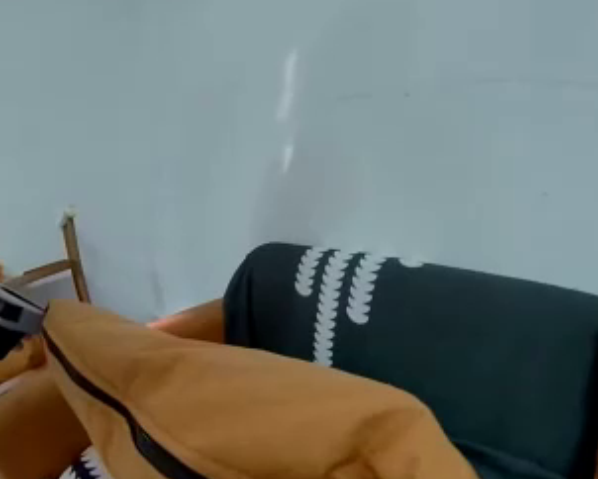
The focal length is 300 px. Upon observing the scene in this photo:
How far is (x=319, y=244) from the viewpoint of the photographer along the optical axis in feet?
2.112

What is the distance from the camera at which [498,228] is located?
39.3cm

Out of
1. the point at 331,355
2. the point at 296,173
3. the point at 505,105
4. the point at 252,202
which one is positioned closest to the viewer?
the point at 505,105

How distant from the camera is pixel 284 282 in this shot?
2.055 ft

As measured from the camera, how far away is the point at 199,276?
103.3 centimetres

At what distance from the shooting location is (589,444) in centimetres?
20.0

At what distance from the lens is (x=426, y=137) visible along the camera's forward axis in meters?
0.472

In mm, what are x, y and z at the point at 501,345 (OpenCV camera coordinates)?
(272, 132, 325)

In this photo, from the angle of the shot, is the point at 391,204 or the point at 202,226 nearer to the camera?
the point at 391,204

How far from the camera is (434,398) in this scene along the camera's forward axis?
372 mm

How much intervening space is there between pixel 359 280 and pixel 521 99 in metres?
0.381

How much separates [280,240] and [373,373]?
39.0 cm

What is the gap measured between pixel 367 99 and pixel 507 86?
0.788 feet

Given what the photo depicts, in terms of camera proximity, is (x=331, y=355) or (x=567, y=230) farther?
(x=331, y=355)

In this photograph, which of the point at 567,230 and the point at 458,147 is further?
the point at 458,147

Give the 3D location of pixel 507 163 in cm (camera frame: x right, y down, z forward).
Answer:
(28.8, -13.3, 38.3)

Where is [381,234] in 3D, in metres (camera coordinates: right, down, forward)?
(0.145, -0.013, 0.541)

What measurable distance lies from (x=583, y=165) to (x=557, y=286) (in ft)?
0.589

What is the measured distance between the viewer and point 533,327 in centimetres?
30.3

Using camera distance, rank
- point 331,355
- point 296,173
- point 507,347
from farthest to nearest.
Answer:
1. point 296,173
2. point 331,355
3. point 507,347

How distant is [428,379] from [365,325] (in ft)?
0.462

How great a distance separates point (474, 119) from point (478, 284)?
255 millimetres

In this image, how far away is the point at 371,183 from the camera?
1.812 ft
